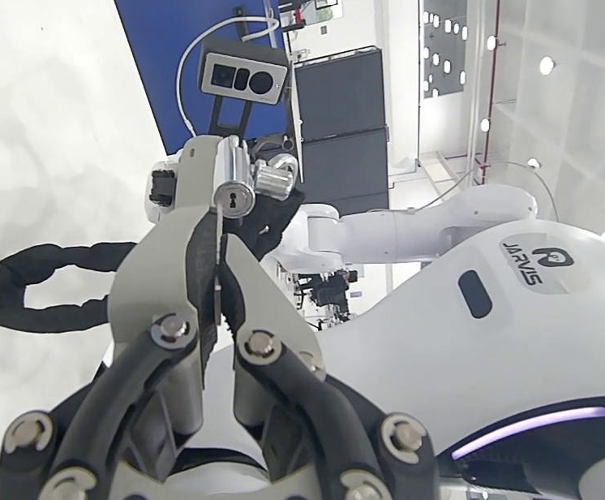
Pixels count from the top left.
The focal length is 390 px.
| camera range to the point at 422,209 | 66.3 cm. |
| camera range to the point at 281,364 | 8.6 cm. |
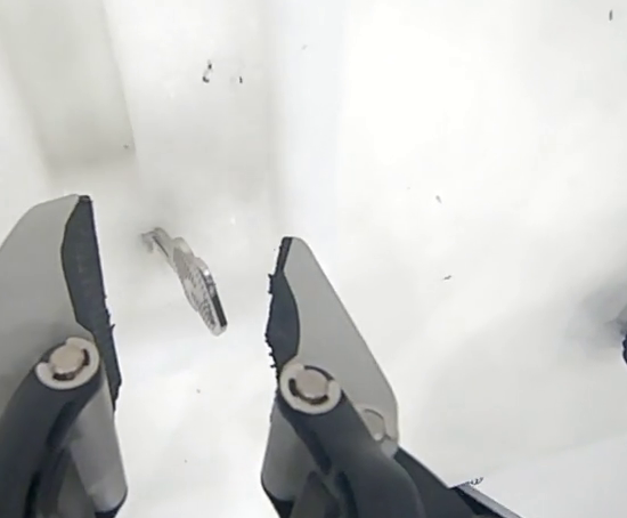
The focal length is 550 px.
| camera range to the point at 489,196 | 22.5 cm. |
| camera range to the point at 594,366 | 35.5 cm. |
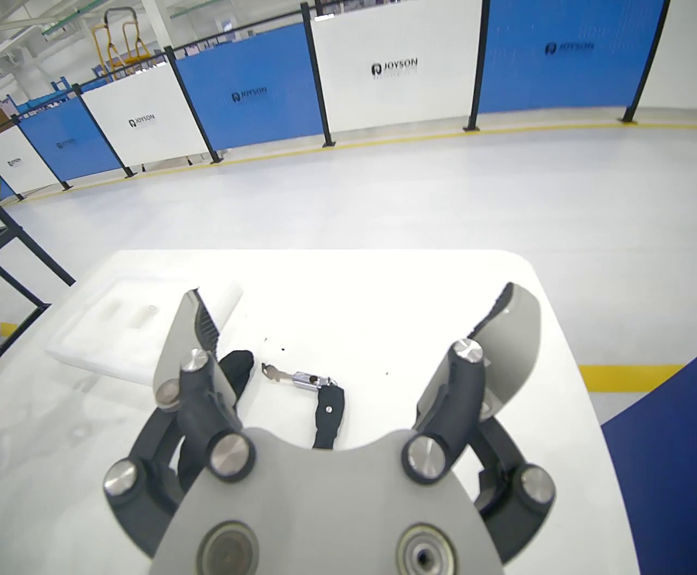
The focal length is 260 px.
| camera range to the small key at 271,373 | 37.0 cm. |
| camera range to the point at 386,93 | 234.0 cm. |
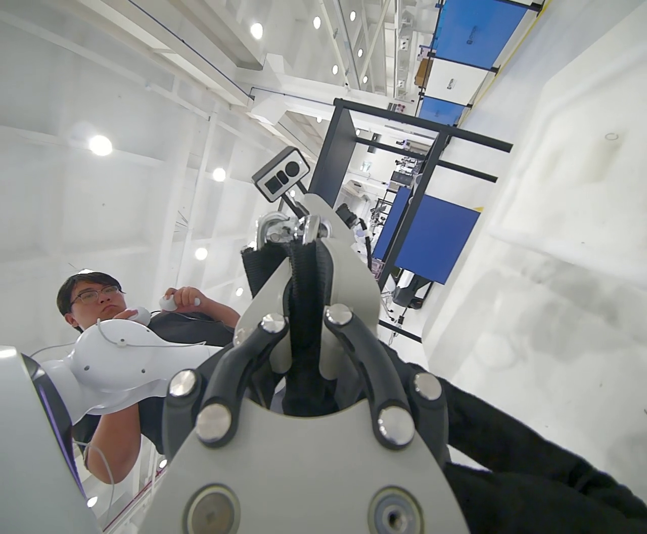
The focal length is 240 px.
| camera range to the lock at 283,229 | 12.8 cm. |
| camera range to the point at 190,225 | 388.6 cm. |
